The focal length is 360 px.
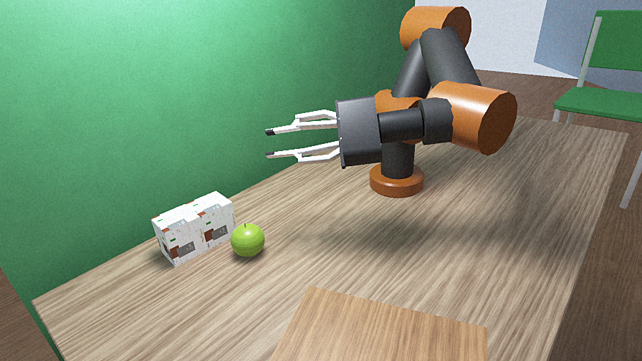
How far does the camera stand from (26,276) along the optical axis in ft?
2.028

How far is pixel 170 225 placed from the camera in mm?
622

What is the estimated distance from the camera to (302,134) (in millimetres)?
1042

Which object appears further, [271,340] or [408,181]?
[408,181]

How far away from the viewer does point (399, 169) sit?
31.15 inches

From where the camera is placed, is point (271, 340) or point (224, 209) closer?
point (271, 340)

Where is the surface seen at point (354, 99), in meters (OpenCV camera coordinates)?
(0.053, -0.129, 0.579)

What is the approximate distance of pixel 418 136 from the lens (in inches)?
22.31

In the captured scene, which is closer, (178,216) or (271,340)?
(271,340)

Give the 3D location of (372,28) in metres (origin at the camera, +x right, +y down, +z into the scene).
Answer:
(0.165, -0.484, 1.154)

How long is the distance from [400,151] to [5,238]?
2.350ft

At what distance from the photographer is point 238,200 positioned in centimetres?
83.2

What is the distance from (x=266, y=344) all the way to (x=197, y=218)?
259 mm

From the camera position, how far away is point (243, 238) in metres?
0.625

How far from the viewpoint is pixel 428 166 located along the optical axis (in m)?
0.925

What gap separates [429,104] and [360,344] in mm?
359

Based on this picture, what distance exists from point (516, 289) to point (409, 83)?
417 millimetres
